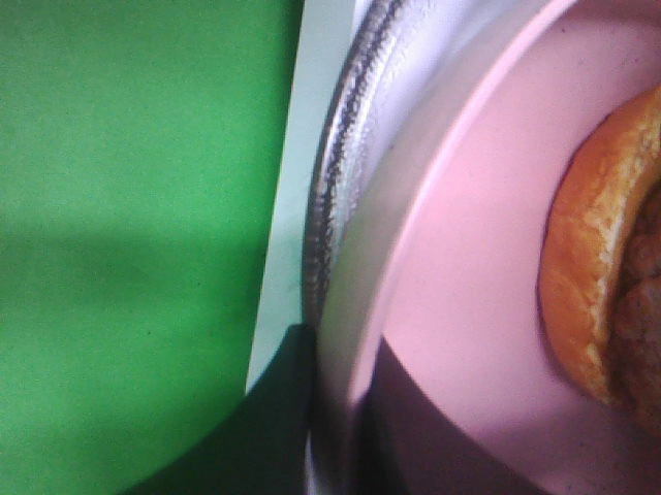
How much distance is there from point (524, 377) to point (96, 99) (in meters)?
0.15

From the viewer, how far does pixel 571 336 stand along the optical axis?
0.15m

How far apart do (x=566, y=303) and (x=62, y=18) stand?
15.6cm

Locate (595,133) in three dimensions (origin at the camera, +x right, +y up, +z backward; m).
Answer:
(0.076, 0.028, -0.150)

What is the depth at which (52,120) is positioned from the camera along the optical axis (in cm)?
13.0

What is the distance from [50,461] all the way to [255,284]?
0.07 meters

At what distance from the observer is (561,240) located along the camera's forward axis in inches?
6.03

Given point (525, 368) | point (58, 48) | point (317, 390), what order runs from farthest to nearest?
point (525, 368) > point (58, 48) > point (317, 390)

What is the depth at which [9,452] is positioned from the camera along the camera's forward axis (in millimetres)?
135

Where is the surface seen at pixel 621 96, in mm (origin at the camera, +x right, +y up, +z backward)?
(83, 38, -150)

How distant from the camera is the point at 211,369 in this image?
0.16 m

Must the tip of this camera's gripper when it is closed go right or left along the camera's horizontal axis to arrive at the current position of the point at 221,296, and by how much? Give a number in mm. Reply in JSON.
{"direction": "left", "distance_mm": 34}

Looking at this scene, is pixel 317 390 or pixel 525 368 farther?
pixel 525 368

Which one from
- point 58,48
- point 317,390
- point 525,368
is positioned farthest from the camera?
point 525,368

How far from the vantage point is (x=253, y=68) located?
0.515ft

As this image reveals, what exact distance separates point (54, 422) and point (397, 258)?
11.1 cm

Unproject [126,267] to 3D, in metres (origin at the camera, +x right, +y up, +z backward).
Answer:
(-0.057, -0.011, -0.145)

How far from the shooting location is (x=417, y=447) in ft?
0.24

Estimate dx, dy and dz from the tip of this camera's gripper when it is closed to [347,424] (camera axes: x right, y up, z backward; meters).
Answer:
(0.003, -0.003, 0.029)

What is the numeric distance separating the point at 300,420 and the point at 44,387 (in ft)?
0.31

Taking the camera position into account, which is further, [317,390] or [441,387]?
[441,387]

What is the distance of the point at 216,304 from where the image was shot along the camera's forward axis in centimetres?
16.1

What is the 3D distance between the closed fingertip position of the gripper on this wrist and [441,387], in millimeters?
41

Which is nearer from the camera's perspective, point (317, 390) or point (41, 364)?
point (317, 390)

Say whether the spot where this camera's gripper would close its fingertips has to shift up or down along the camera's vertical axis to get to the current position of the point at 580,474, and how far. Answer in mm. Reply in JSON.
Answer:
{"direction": "down", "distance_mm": 49}

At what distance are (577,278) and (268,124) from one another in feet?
0.34

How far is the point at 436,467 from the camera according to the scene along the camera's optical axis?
0.07m
